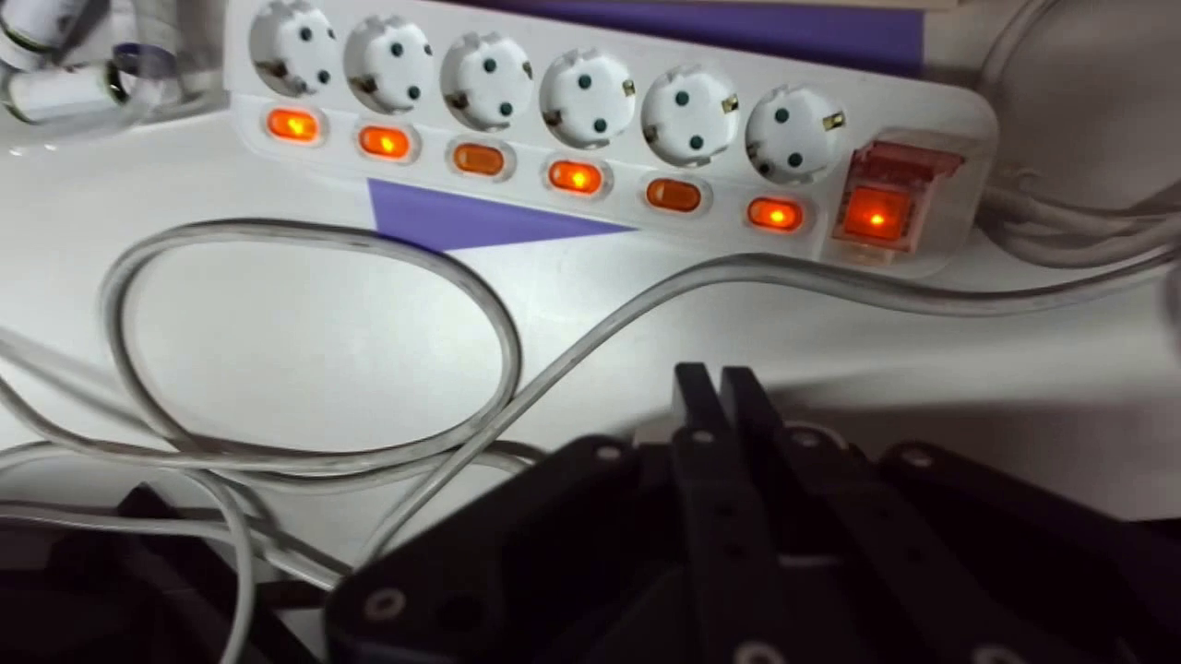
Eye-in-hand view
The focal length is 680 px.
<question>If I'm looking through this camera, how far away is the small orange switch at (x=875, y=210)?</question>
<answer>Maybe 0.271 m.</answer>
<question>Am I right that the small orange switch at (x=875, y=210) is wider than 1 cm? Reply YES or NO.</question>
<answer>YES.</answer>
